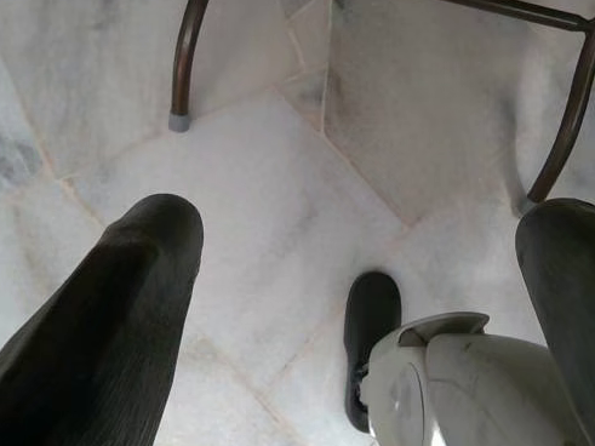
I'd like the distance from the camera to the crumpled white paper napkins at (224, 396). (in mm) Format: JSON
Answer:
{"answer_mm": null}
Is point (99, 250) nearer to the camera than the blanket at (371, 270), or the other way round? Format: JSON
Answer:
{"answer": null}
For this image, determine the depth of point (310, 16). (in mm) Format: JSON
Answer:
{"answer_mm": 627}
What's the straight distance from point (190, 379) over to point (564, 26) in mm? Format: JSON
Answer:
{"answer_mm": 589}
What is the distance between the floor at (298, 137) and point (150, 127), measured point to point in mm? Format: JSON
Answer:
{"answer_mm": 190}
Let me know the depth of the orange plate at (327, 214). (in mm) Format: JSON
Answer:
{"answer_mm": null}
